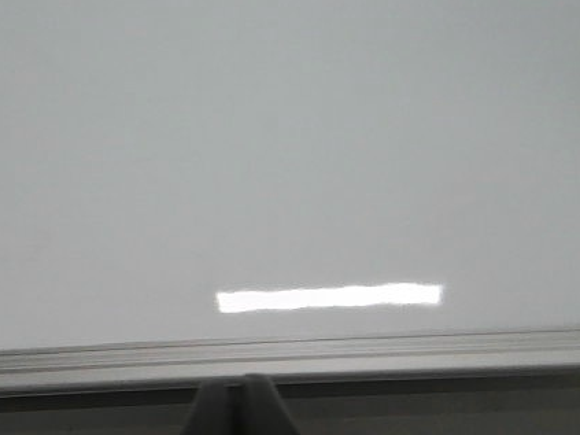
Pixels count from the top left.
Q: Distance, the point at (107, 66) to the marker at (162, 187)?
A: I can't spot any marker.
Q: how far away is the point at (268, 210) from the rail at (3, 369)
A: It's about 5.7 inches.
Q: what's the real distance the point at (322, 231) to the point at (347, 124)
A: Best guess: 2.0 inches.
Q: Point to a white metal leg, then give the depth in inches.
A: I can't see the white metal leg here.
